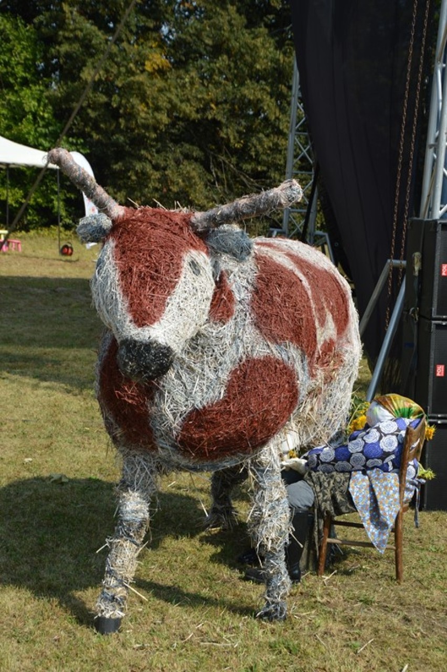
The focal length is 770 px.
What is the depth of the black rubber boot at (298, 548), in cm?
401.2
